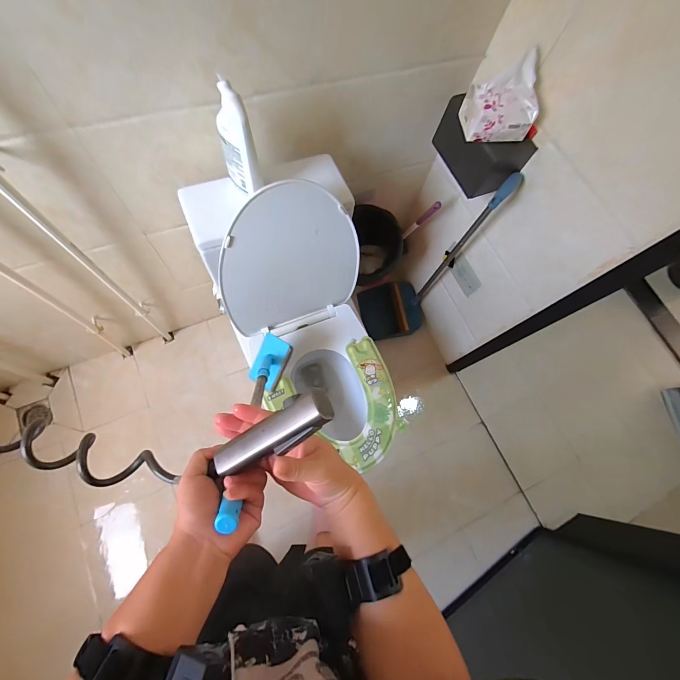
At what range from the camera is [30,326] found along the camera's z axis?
39.33 inches

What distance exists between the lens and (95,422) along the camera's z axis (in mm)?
1185

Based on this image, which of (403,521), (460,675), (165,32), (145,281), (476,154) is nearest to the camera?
(460,675)

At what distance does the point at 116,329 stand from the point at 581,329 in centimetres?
185.9

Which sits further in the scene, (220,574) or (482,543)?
(482,543)

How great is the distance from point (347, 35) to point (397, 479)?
50.60 inches

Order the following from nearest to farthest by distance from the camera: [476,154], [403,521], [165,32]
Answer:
[165,32] < [476,154] < [403,521]

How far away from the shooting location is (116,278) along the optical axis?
3.001 ft

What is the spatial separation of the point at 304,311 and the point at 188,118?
0.514 m

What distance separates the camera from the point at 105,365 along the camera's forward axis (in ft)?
4.092

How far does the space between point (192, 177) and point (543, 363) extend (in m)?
1.527

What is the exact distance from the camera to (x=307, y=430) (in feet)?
0.995

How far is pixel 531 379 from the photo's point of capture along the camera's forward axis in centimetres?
150.4

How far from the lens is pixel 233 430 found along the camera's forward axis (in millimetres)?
344

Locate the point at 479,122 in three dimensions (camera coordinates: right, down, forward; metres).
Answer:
(0.291, -0.454, 0.687)

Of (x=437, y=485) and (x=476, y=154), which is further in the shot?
(x=437, y=485)

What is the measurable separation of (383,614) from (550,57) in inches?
39.02

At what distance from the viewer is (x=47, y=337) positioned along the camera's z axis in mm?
1081

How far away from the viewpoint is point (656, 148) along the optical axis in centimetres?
56.3

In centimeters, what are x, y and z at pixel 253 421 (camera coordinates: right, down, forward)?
(-9.1, 8.5, 34.3)

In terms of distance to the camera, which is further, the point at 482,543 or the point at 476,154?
the point at 482,543

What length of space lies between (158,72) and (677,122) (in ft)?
2.783

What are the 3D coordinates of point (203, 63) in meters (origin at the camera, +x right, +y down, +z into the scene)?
(-0.238, -0.481, 0.571)
